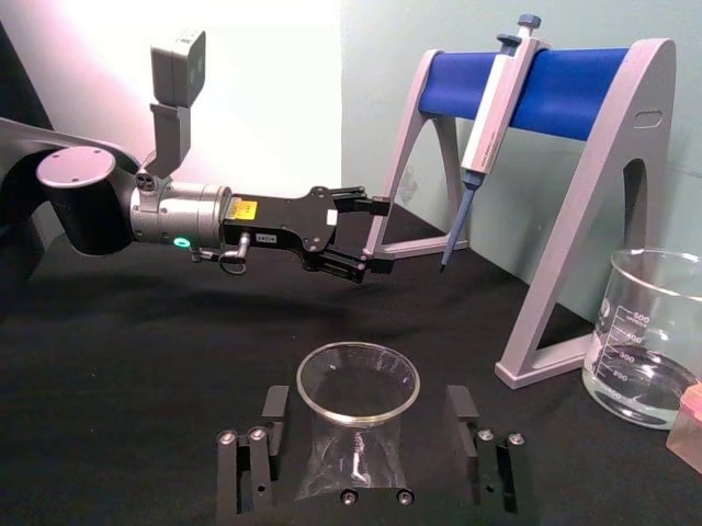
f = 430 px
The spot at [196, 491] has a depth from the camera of 10.8 inches.
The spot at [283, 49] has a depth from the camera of 37.5 inches.
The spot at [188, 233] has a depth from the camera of 14.3 inches.
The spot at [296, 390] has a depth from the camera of 14.2 inches.
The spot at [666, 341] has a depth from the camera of 11.9 inches.
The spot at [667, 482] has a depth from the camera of 11.3 inches.
